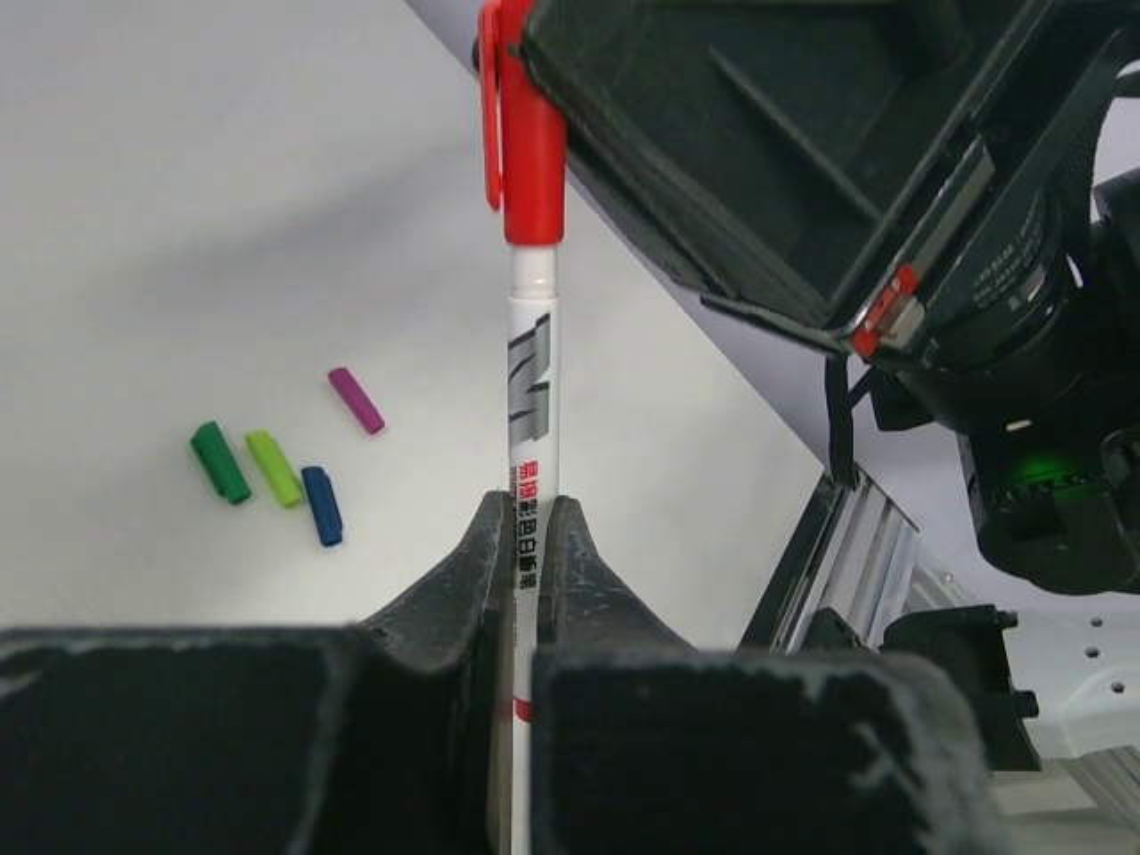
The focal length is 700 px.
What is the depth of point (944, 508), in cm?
66.8
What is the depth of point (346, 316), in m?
0.427
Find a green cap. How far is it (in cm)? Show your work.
Pixel: (211, 449)
Edges: (200, 426), (238, 503)
Size in the image = sqrt((238 - 200)^2 + (503 - 426)^2) = 86 px
True size ≈ 4.2 cm
Distance from the camera = focal length * true size / size in the image = 700 * 4.2 / 86 = 34.2 cm
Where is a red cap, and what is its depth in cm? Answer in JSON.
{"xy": [528, 186], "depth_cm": 12.7}
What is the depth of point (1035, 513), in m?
0.220
